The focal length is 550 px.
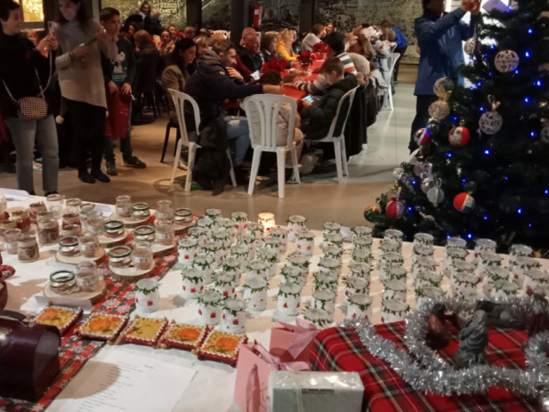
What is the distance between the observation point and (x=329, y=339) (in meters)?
1.23

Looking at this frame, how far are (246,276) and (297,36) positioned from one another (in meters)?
10.6

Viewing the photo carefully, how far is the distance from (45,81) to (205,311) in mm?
2899

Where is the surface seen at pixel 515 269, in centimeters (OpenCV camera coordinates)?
(82, 21, 189)

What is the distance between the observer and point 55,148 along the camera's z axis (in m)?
3.75

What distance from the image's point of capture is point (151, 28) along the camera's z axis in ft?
29.9

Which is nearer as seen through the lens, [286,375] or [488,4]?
[286,375]

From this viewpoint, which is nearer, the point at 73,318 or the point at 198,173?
the point at 73,318

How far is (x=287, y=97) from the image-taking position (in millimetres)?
4207

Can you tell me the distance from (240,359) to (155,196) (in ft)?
11.0

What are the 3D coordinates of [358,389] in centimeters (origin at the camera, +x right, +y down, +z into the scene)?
(16, 34, 102)

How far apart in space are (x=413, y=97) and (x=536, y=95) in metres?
7.68

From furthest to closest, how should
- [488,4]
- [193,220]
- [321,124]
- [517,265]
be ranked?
[321,124]
[488,4]
[193,220]
[517,265]

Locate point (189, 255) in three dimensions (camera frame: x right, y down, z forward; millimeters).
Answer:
(-300, 177, 1929)

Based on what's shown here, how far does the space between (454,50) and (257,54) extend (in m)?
2.92

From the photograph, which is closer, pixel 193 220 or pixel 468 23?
pixel 193 220

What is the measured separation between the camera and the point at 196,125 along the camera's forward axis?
4.51 metres

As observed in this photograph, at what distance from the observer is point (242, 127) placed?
468cm

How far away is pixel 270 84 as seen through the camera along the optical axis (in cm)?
494

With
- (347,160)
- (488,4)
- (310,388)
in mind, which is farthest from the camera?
(347,160)

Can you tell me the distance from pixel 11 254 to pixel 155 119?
5730 mm

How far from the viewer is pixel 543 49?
2492 mm

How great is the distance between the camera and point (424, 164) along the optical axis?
2817 mm
